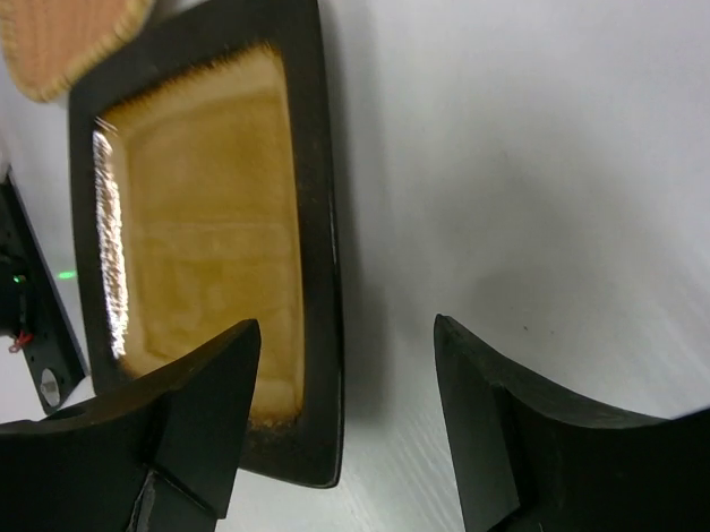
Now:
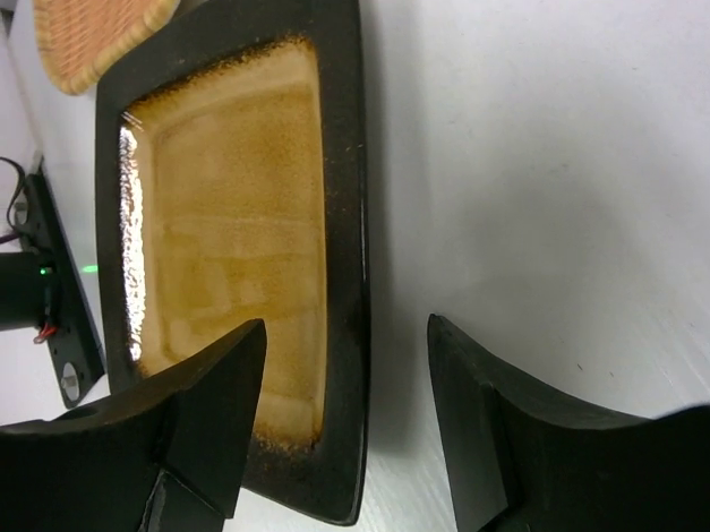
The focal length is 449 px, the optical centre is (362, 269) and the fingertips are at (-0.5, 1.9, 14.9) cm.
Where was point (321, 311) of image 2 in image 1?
[297, 301]
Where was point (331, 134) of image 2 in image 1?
[299, 133]
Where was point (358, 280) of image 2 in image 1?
[329, 264]
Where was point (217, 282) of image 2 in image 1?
[197, 279]
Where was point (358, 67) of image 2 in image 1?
[321, 71]
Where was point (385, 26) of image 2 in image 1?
[343, 31]
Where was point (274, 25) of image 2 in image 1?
[242, 33]
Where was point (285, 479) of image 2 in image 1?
[271, 453]
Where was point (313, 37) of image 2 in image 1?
[278, 44]
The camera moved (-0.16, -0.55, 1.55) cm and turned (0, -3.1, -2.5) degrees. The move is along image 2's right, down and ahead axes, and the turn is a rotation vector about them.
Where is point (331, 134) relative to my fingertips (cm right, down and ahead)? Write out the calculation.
In image 1: (299, 133)
Lens distortion: small
Corrected for the turn = (299, 133) rotated by (0, 3.1, 2.5) degrees = (330, 132)
Disparity in y = 132 - 134 = -2 px, too small to triangulate
Depth: about 14.9 cm
Right of the camera = (x - centre x) * depth / focal length = (331 - 362) * 14.9 / 449 = -1.0 cm
Down from the camera = (y - centre y) * depth / focal length = (134 - 269) * 14.9 / 449 = -4.5 cm
Offset = (right, down, depth) - fingertips = (-1.0, -4.5, 14.9) - (-0.5, 1.9, 14.9) = (-0.5, -6.4, 0.0) cm
If I closed now, would that point be between the fingertips? no
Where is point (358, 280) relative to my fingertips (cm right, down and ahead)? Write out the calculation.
In image 1: (329, 264)
Lens distortion: small
Corrected for the turn = (329, 264) rotated by (0, 3.1, 2.5) degrees = (354, 263)
Disparity in y = 263 - 280 = -17 px
Pixels from centre = 263 - 269 = -6 px
Depth = (focal length * move down - pixels from centre * move ahead) / disparity = (449 * (-0.55) - (-6) * 1.55) / (-17) = (-246.95 - (-9.3)) / (-17) = -237.65 / (-17) = 14.0 cm
Right of the camera = (x - centre x) * depth / focal length = (358 - 362) * 14.0 / 449 = -0.1 cm
Down from the camera = (y - centre y) * depth / focal length = (280 - 269) * 14.0 / 449 = 0.3 cm
Offset = (right, down, depth) - fingertips = (-0.1, 0.3, 14.0) - (-0.5, 1.9, 14.9) = (0.4, -1.6, -0.9) cm
If I closed now, would that point be between the fingertips? maybe
